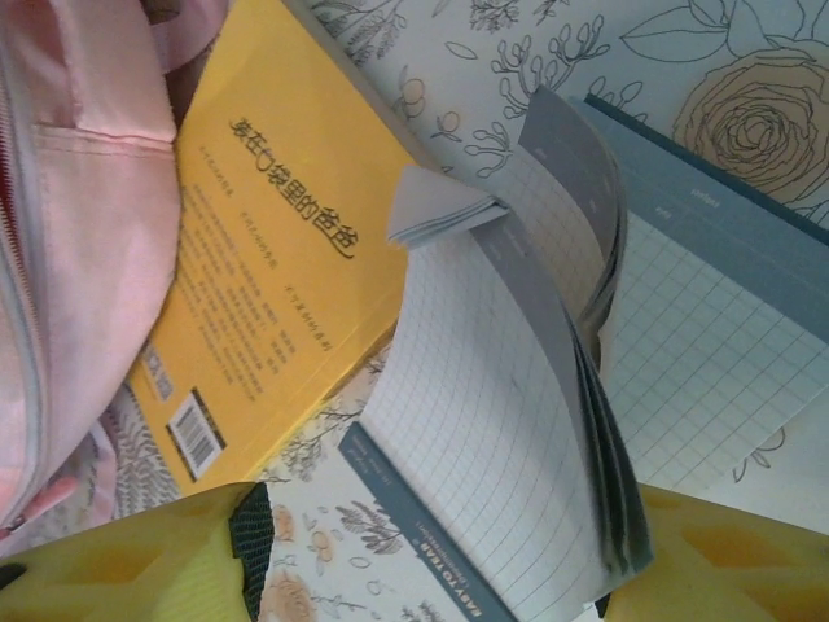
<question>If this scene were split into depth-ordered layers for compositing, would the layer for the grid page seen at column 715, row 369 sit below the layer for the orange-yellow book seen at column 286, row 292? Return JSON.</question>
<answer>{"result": "no"}</answer>
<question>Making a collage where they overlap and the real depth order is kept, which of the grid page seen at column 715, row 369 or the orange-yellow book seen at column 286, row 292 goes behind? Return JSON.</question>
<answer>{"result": "the orange-yellow book"}</answer>
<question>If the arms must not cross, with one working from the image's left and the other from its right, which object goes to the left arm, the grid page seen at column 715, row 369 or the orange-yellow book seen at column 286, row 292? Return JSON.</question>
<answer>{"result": "the orange-yellow book"}</answer>
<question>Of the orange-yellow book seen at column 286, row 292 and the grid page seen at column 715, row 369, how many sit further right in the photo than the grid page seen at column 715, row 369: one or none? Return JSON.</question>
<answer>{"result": "none"}</answer>
